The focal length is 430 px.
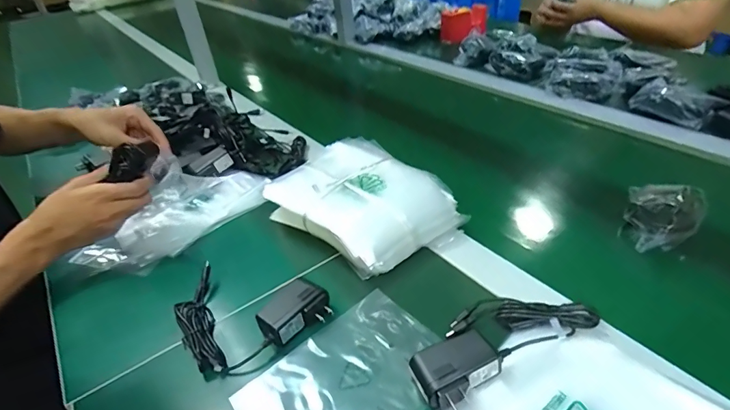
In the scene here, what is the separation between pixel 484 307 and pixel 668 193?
29.7 centimetres

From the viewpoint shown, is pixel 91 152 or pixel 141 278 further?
pixel 91 152

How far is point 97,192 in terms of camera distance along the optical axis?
528 millimetres

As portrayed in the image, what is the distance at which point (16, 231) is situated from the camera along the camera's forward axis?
50.1cm

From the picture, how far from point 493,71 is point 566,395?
0.827 m

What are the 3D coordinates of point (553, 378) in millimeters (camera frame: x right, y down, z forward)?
(157, 145, 357)

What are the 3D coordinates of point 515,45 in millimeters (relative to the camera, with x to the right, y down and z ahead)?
(373, -395, 1056)

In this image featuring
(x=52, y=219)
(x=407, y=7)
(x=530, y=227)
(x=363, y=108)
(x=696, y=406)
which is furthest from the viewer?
(x=530, y=227)

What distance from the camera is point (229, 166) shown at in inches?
28.07

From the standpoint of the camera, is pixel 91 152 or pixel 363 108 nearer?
pixel 91 152

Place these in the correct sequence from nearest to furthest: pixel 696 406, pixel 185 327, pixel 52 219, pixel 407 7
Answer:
pixel 696 406
pixel 185 327
pixel 52 219
pixel 407 7

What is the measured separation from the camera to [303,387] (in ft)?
1.296

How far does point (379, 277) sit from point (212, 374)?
0.206 m

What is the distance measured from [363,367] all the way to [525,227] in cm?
215.2

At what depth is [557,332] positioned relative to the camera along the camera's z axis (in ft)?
1.289

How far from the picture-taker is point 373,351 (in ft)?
1.376

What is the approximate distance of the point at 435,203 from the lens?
535 mm

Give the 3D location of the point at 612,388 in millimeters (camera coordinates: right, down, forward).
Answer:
(197, 147, 341)

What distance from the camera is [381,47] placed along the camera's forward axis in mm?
1323

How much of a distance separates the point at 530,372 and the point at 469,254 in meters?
0.168

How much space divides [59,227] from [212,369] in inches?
11.07

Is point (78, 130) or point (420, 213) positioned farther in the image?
point (78, 130)

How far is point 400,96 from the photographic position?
1.513 metres
